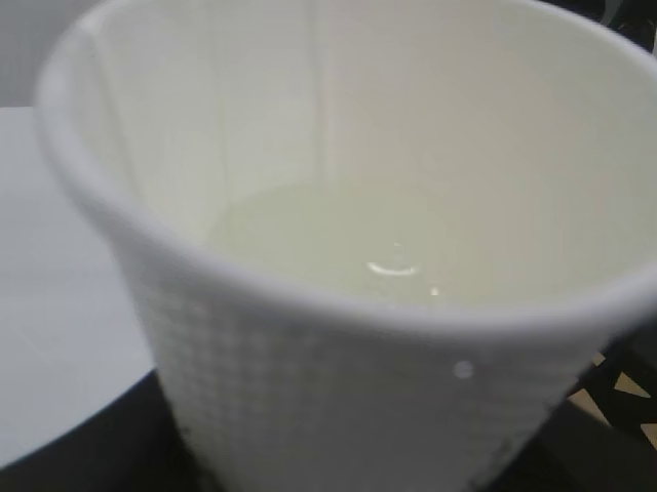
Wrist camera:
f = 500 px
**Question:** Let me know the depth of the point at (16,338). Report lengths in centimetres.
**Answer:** 33

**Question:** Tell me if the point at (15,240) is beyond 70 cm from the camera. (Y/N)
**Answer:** N.

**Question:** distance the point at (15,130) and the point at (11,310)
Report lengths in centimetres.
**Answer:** 28

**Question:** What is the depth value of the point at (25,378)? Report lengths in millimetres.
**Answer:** 309

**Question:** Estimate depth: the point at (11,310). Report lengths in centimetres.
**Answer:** 35

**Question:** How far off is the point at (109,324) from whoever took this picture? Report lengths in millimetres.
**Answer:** 354

